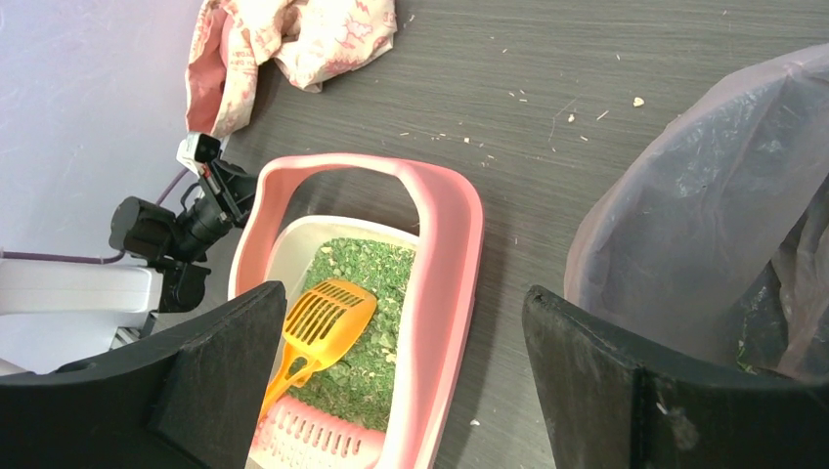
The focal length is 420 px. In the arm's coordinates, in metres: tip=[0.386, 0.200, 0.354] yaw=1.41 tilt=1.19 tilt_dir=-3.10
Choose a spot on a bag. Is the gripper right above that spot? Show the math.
Bag: at (704, 216)
Spot straight below the gripper: (551, 332)
Gap right in the image ≈ 0.111 m
Gap up in the image ≈ 0.041 m
Image right, in the arm's axes = (cos(yaw), sin(yaw)) = (cos(1.41), sin(1.41)) = (0.160, 0.987)
Image up, in the arm's axes = (-sin(yaw), cos(yaw)) = (-0.987, 0.160)
Move = gap right × image right + gap up × image up = 0.111 × (0.160, 0.987) + 0.041 × (-0.987, 0.160) = (-0.023, 0.116) m
Goal = tip + move = (0.386, 0.200) + (-0.023, 0.116) = (0.363, 0.316) m
Distance to move = √((-0.023)² + 0.116²) = 0.118 m
Lined up (within 0.02 m)? 0.118 ≥ 0.02, so no
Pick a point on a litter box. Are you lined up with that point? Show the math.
Litter box: at (455, 254)
Spot straight below the gripper: (551, 332)
Gap right in the image ≈ -0.068 m
Gap up in the image ≈ 0.071 m
Image right, in the arm's axes = (cos(yaw), sin(yaw)) = (cos(1.41), sin(1.41)) = (0.160, 0.987)
Image up, in the arm's axes = (-sin(yaw), cos(yaw)) = (-0.987, 0.160)
Move = gap right × image right + gap up × image up = -0.068 × (0.160, 0.987) + 0.071 × (-0.987, 0.160) = (-0.081, -0.056) m
Goal = tip + move = (0.386, 0.200) + (-0.081, -0.056) = (0.305, 0.144) m
Distance to move = √((-0.081)² + (-0.056)²) = 0.098 m
Lined up (within 0.02 m)? 0.098 ≥ 0.02, so no
